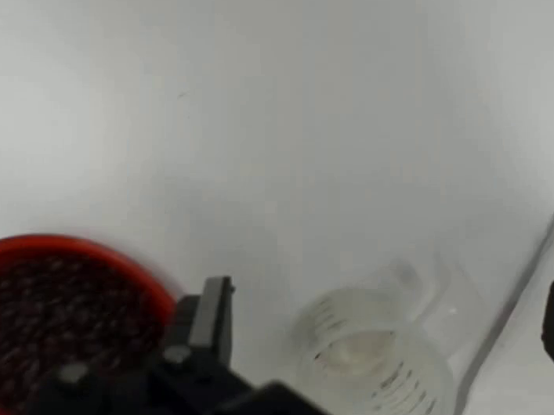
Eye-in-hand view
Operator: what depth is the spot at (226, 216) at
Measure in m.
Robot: 0.353 meters
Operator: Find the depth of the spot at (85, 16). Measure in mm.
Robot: 328 millimeters
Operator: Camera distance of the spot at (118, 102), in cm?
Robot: 33.8 centimeters
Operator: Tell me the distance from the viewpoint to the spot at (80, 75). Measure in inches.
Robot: 13.2 inches
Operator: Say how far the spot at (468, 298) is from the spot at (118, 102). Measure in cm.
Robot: 24.7 centimeters
